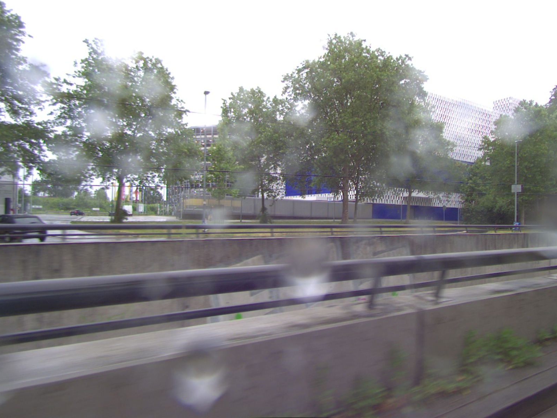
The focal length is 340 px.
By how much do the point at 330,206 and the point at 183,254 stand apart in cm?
5221

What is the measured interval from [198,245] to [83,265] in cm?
277

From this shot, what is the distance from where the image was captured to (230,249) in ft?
33.4

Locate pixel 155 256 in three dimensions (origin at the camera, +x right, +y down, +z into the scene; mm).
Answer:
(-3228, 1205, 9177)

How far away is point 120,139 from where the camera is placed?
33351 mm

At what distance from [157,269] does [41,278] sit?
247 cm

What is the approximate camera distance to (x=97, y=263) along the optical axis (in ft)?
28.1

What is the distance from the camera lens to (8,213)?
3325cm

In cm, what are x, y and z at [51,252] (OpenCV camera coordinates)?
(-520, 96, 814)

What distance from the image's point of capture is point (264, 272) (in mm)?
10709

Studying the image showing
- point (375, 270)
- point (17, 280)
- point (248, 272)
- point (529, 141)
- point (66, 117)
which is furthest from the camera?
point (529, 141)

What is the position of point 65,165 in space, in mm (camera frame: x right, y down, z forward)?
(-18040, -3527, 30061)

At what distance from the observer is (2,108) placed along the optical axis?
95.6ft

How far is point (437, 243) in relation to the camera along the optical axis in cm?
1462

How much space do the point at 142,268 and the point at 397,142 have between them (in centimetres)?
3454

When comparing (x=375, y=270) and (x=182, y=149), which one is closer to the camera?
(x=375, y=270)

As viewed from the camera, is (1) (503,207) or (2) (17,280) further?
(1) (503,207)

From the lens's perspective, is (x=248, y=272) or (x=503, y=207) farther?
(x=503, y=207)

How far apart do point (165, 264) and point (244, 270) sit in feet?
7.52

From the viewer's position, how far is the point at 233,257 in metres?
10.2

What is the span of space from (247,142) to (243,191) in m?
7.33

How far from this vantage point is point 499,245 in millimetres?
16949

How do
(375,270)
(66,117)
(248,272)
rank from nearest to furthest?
(248,272) < (375,270) < (66,117)
